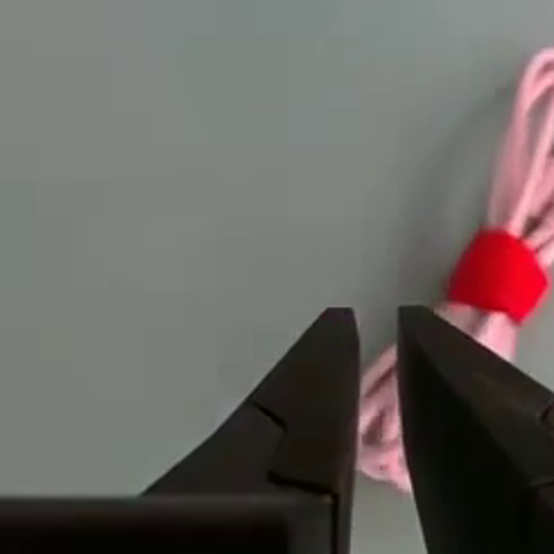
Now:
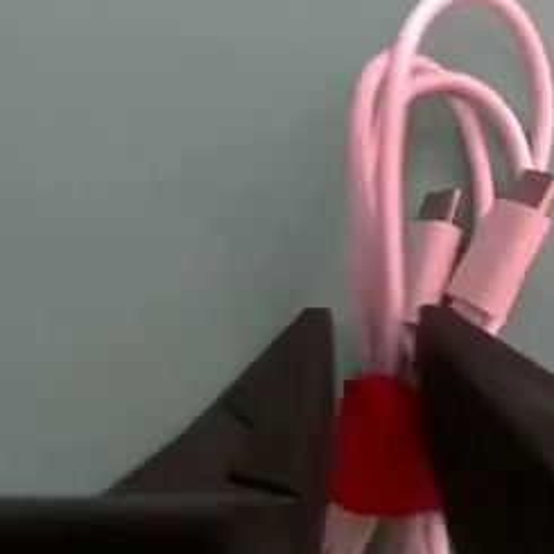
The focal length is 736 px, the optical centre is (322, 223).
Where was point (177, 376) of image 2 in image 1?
[393, 220]
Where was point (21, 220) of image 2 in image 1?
[314, 79]
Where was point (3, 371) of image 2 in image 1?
[281, 174]
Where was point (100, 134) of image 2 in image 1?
[381, 42]
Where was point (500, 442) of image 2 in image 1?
on the gripper
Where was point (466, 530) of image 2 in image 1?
on the gripper
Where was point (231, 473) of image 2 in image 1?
on the gripper
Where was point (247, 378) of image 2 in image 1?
on the gripper
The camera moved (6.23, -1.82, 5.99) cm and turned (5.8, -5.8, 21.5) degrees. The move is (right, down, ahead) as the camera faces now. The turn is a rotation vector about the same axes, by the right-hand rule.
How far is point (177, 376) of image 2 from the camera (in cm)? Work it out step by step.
Same point in image 1: (393, 220)
Lens distortion: small
With the camera's turn undone = (393, 220) rotated by (-5.8, 5.8, -21.5) degrees = (476, 253)
Parallax in x = 476 − 177 = 299 px
Pixels from centre = 476 − 322 = 154 px
Depth = (focal length × move right − pixels from centre × move ahead) / parallax = (736 × 6.23 − 154 × 5.99) / 299 = (4585.28 − 922.46) / 299 = 3662.82 / 299 = 12.3 cm
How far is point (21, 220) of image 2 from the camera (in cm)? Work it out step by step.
Same point in image 1: (314, 79)
Lens distortion: small
With the camera's turn undone = (314, 79) rotated by (-5.8, 5.8, -21.5) degrees = (349, 152)
Parallax in x = 349 − 21 = 328 px
Pixels from centre = 349 − 322 = 27 px
Depth = (focal length × move right − pixels from centre × move ahead) / parallax = (736 × 6.23 − 27 × 5.99) / 328 = (4585.28 − 161.73) / 328 = 4423.55 / 328 = 13.5 cm
